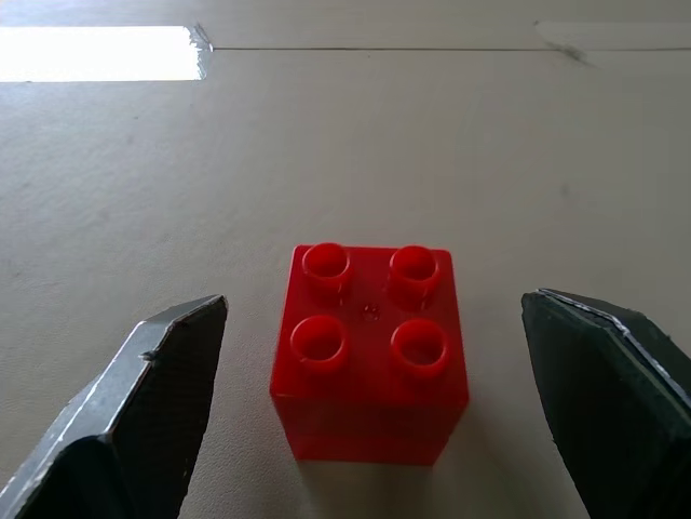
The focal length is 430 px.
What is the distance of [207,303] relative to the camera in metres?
0.086

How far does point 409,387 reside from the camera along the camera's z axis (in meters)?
0.080

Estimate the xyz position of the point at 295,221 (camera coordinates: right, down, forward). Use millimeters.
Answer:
(-14, -13, 144)

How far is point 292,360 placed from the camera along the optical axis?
0.269ft

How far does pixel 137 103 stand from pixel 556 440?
192 mm

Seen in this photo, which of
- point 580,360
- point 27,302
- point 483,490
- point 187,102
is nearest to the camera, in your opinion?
point 580,360

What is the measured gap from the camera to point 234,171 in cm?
15.7

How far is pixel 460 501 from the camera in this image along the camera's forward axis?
95 mm

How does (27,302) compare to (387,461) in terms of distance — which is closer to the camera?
(387,461)

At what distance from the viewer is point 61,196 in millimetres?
151

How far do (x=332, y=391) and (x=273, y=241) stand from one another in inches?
2.75

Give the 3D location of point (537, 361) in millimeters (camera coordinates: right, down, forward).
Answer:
(41, 21, 88)

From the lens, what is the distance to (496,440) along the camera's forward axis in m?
0.098

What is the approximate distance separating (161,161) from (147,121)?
0.088ft

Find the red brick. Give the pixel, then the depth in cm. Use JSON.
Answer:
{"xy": [369, 351], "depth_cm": 8.4}

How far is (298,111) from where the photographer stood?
0.177m
